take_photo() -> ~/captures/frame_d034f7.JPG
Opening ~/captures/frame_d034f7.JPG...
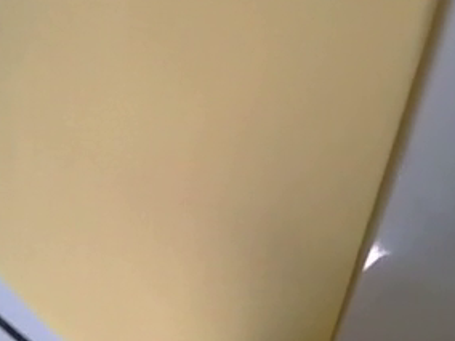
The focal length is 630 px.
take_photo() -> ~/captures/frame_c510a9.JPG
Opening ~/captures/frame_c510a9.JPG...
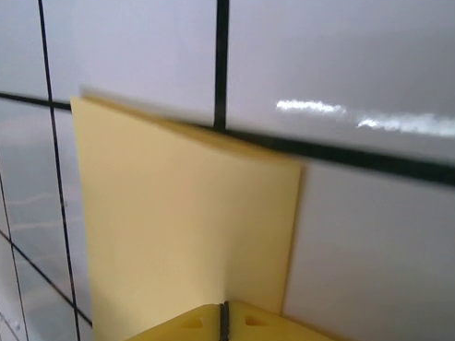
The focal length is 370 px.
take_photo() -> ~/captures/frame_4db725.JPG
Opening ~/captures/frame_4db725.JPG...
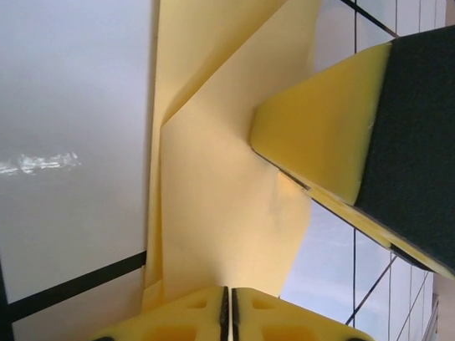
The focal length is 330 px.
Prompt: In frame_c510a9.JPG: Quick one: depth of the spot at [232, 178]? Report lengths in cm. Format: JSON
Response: {"answer_cm": 8.4}

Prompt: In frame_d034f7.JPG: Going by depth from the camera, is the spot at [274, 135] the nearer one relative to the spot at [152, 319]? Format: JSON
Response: {"answer": true}

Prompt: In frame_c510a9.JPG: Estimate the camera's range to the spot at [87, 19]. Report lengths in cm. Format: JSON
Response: {"answer_cm": 12.0}

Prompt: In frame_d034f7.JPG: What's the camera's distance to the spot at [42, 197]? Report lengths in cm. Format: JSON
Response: {"answer_cm": 11.7}

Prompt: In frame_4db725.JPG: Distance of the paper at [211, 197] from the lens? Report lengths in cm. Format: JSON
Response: {"answer_cm": 10.5}

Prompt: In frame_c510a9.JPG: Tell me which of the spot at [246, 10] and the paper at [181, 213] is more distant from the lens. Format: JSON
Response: {"answer": "paper at [181, 213]"}

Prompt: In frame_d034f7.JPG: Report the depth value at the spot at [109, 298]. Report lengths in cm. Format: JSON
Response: {"answer_cm": 11.0}

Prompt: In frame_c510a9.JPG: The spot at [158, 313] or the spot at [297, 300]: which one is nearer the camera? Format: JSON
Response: {"answer": "spot at [297, 300]"}

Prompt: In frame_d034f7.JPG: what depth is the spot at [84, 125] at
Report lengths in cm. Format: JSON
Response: {"answer_cm": 10.2}

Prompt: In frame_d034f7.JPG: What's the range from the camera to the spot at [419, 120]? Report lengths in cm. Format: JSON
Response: {"answer_cm": 6.3}

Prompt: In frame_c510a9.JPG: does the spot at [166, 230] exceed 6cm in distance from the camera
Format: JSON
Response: {"answer": true}

